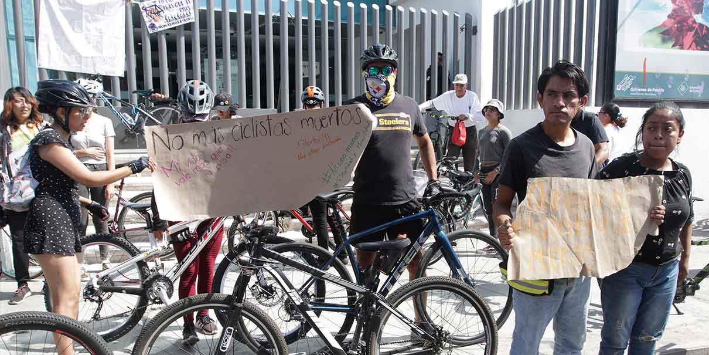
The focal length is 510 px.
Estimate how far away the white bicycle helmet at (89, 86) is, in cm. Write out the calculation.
Edges: (80, 77), (100, 94)
Physical span ≈ 30.3 cm
Span in pixels = √((100 - 80)² + (94 - 77)²) = 26 px
Depth = focal length · physical span / span in pixels = 510 · 30.3 / 26 = 594.3 cm
